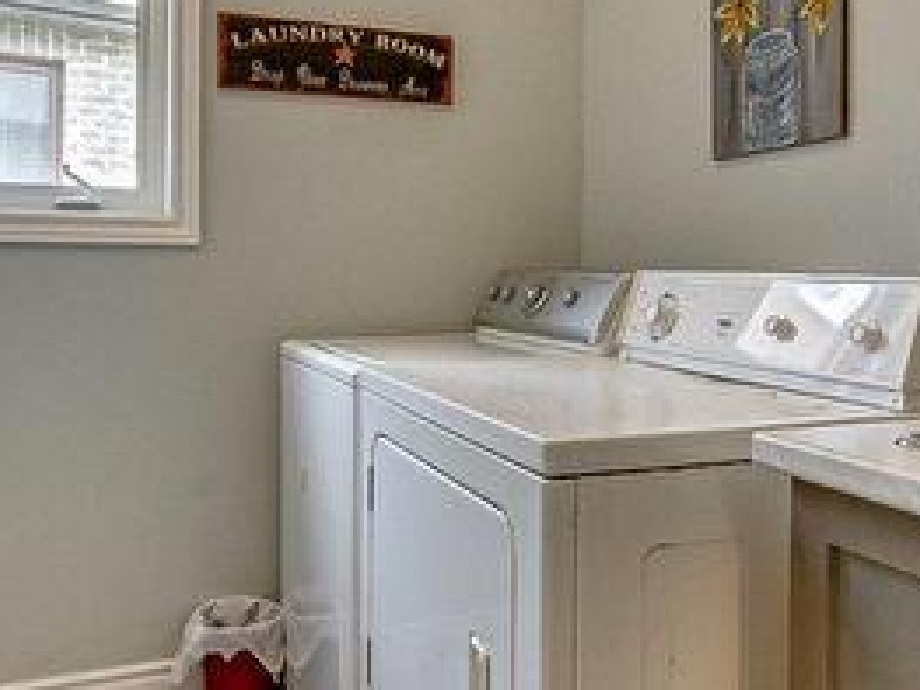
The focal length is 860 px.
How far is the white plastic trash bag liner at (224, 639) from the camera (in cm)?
212.3
